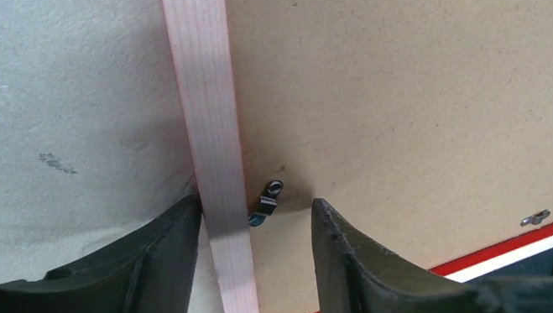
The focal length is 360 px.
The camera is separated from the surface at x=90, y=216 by 13.7 centimeters.
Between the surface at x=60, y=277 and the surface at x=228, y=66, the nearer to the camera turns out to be the surface at x=60, y=277.
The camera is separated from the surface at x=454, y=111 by 17.3 centimeters.
